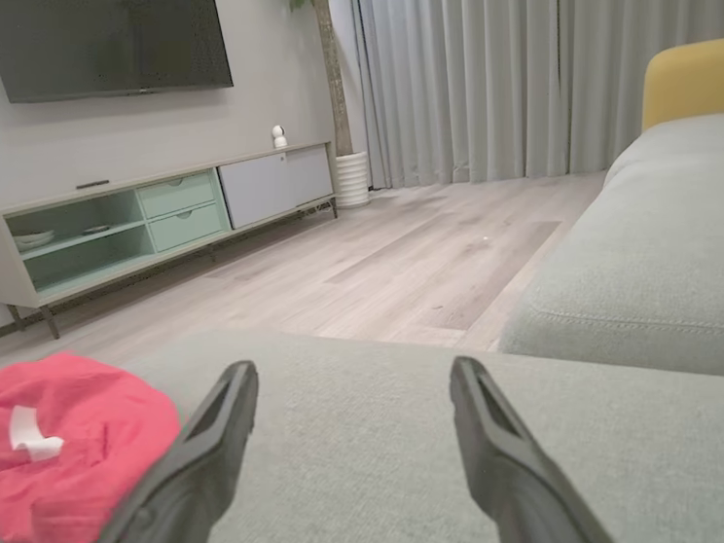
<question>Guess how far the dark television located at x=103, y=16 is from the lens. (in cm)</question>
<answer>I'd say 220.5 cm.</answer>
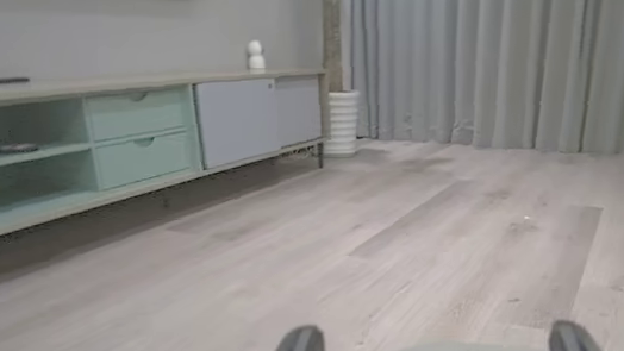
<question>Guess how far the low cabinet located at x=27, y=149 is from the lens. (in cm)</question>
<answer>I'd say 185.5 cm.</answer>
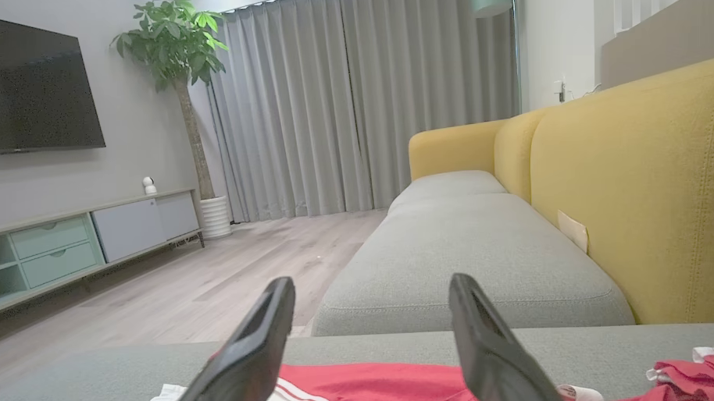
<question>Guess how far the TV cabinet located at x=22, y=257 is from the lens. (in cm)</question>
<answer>I'd say 184.6 cm.</answer>
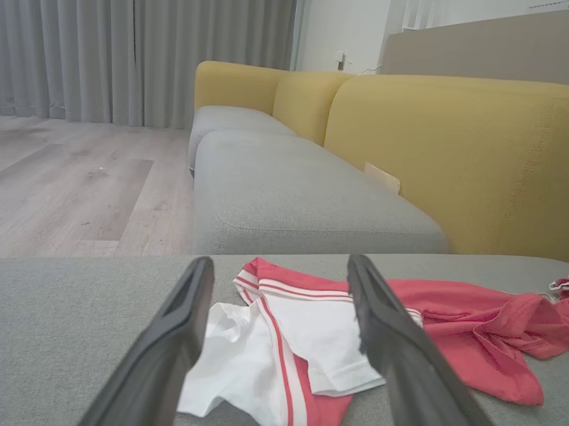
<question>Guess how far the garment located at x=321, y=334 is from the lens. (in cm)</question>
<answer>I'd say 28.9 cm.</answer>
